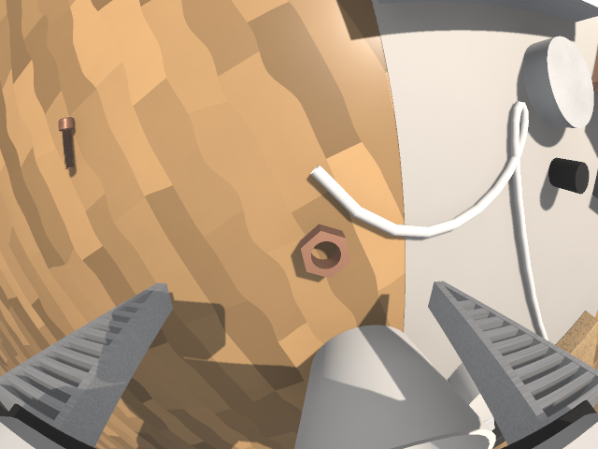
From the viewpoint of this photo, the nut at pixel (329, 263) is 11.9 centimetres away.
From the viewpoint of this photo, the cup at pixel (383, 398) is 8.0 centimetres away.
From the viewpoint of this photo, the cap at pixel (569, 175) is 9.4 centimetres away.
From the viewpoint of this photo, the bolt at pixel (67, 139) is 10.0 centimetres away.
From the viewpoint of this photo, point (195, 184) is 11.4 centimetres away.
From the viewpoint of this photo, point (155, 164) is 11.1 centimetres away.
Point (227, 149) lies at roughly 11.0 centimetres from the camera.
